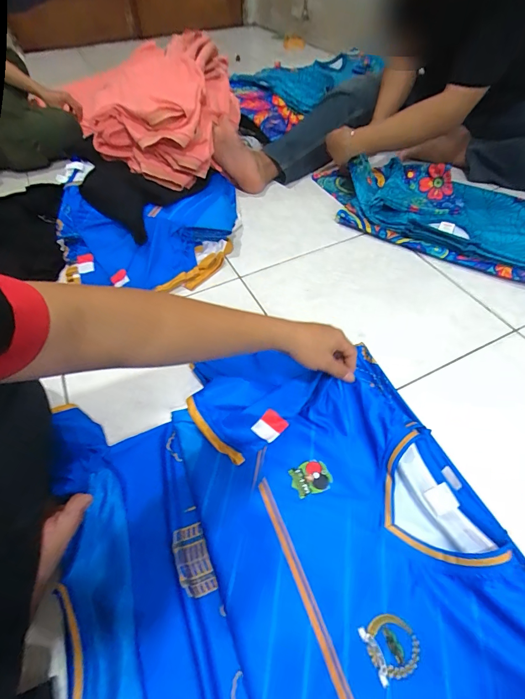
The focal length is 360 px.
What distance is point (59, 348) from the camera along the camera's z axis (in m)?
0.335

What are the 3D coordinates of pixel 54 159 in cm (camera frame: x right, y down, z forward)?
(-68.2, -62.4, 117.7)

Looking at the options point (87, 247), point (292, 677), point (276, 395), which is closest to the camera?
point (292, 677)

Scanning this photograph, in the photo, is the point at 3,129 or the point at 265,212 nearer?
the point at 265,212

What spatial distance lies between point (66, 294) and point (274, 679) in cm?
45.9

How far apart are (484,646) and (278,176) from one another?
1079mm

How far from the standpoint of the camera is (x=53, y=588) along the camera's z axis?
1.407 feet

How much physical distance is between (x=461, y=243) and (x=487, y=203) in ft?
0.883

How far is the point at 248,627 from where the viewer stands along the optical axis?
41.9 cm

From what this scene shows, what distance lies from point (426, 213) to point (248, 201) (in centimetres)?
49.1

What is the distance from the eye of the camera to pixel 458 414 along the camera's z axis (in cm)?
63.1

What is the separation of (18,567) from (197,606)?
209 millimetres

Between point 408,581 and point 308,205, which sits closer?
point 408,581

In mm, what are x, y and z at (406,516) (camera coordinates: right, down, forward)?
(190, 221, 473)

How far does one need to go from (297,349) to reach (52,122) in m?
1.301

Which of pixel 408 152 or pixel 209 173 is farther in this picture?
pixel 408 152

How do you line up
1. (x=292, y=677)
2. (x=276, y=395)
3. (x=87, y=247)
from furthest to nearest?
(x=87, y=247) > (x=276, y=395) > (x=292, y=677)

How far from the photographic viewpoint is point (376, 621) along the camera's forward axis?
40.3cm

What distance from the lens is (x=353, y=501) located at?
1.597ft

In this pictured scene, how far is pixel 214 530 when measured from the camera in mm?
485

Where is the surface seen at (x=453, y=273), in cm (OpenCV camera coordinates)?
(42.7, -17.1, 79.8)

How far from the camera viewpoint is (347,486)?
1.640 feet

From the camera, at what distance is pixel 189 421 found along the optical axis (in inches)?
22.10
